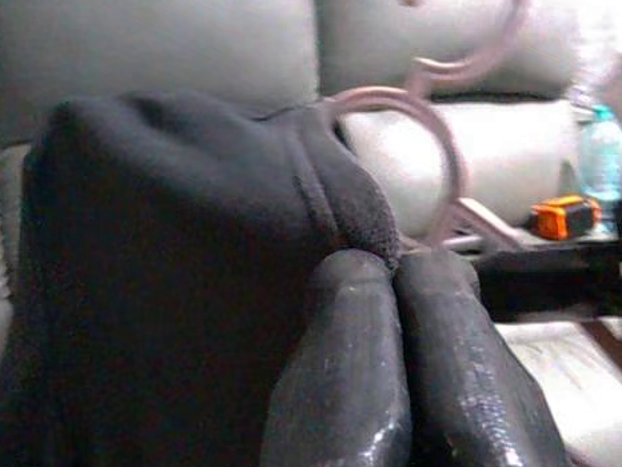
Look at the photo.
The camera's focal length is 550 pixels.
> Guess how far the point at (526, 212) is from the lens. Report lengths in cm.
Depth: 98.9 cm.
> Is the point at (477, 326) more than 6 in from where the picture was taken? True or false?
False.
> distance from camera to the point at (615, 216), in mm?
It's 185 mm away.
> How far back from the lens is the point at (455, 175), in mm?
205 mm.
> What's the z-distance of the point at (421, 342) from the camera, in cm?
It's 6.1 cm away.
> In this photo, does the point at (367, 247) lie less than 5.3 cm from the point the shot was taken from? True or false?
False.
